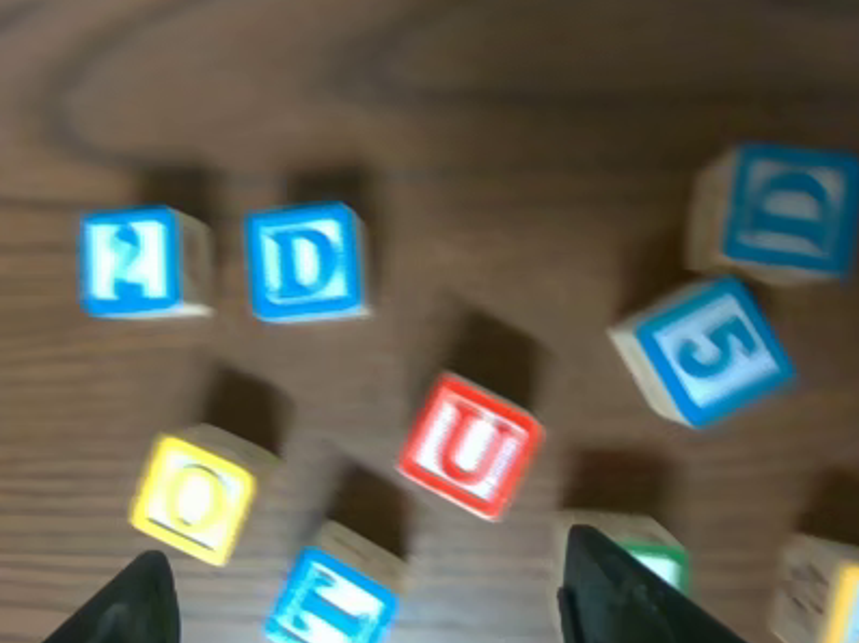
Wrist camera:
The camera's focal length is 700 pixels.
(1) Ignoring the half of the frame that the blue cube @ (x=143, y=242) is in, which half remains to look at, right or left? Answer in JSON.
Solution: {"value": "right"}
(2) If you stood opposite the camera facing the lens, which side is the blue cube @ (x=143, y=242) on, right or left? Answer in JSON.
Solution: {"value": "right"}
